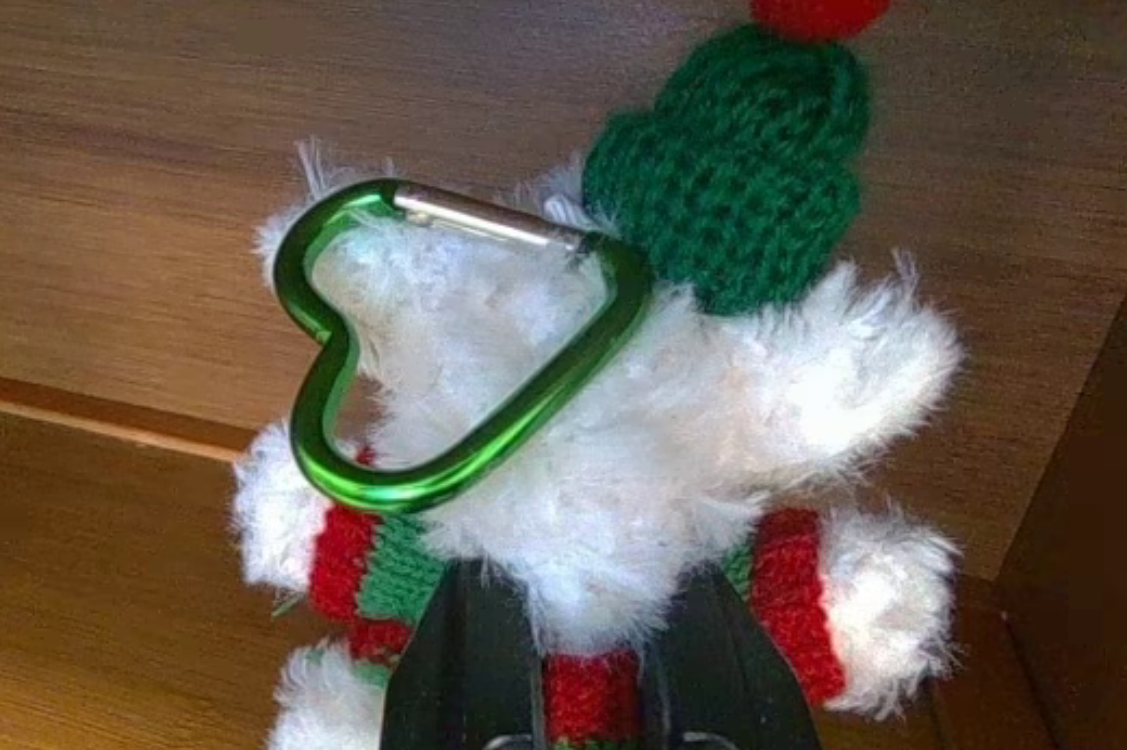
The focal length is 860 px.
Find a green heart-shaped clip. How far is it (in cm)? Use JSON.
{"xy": [419, 486], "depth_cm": 8.2}
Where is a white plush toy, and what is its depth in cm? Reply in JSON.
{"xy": [742, 399], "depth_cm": 8.9}
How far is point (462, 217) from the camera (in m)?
0.09
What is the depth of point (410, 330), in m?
0.09
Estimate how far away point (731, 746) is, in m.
0.07
